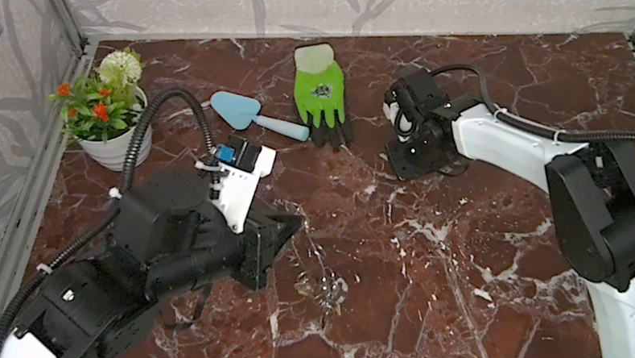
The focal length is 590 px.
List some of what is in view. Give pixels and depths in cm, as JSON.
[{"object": "green work glove", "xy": [319, 82], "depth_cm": 114.6}]
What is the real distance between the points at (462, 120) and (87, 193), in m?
0.650
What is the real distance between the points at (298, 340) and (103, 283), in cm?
42.9
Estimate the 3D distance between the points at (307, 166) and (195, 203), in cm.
54.0
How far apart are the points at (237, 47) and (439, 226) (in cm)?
54.8
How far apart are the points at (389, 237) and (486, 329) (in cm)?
19.5
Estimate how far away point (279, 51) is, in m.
1.214
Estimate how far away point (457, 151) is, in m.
0.762
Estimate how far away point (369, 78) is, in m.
1.167
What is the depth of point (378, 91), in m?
1.144
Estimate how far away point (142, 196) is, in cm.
50.0
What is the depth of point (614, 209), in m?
0.572
